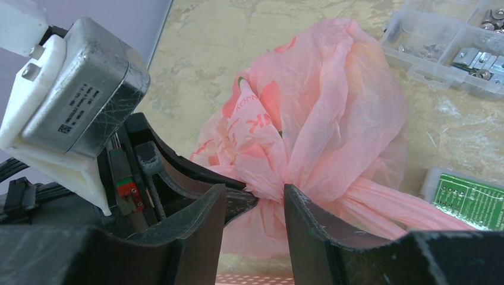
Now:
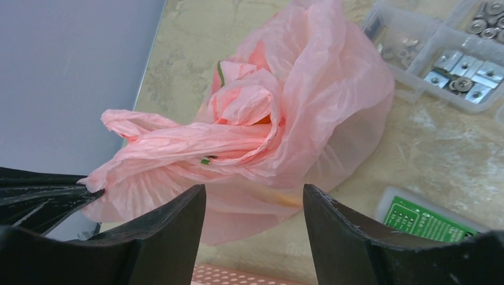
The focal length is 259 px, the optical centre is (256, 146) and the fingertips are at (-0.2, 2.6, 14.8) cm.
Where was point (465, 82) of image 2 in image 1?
[484, 74]
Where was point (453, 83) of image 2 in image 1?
[474, 75]
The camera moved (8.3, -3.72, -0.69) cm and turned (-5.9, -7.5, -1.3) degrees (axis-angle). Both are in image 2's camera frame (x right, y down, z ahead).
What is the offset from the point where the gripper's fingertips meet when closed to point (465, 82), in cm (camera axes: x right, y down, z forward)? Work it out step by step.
Match in image 1: (484, 74)
Lens distortion: small
With the camera's turn undone = (484, 74) rotated by (5.9, 7.5, 1.3) degrees = (566, 38)
Disparity in x = 566 − 465 = 101 px
Pixels from centre = 566 − 256 = 310 px
Depth = (focal length × move right − pixels from centre × move ahead) / disparity = (259 × 8.3 − 310 × (-0.69)) / 101 = (2149.7 − (-213.9)) / 101 = 2363.6 / 101 = 23.4 cm
Right of the camera ≈ 19.2 cm
Down from the camera ≈ -5.8 cm
Offset = (right, down, depth) − fingertips = (19.2, -5.8, 23.4) − (-0.2, 2.6, 14.8) = (19.4, -8.4, 8.6) cm
Would the fingertips close on that exact spot? no
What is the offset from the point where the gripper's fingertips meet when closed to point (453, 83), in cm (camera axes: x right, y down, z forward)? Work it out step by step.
Match in image 1: (474, 75)
Lens distortion: small
With the camera's turn undone = (474, 75) rotated by (5.9, 7.5, 1.3) degrees = (552, 40)
Disparity in x = 552 − 453 = 99 px
Pixels from centre = 552 − 256 = 296 px
Depth = (focal length × move right − pixels from centre × move ahead) / disparity = (259 × 8.3 − 296 × (-0.69)) / 99 = (2149.7 − (-204.24)) / 99 = 2353.94 / 99 = 23.8 cm
Right of the camera ≈ 18.4 cm
Down from the camera ≈ -5.8 cm
Offset = (right, down, depth) − fingertips = (18.4, -5.8, 23.8) − (-0.2, 2.6, 14.8) = (18.6, -8.4, 9.0) cm
Would the fingertips close on that exact spot? no
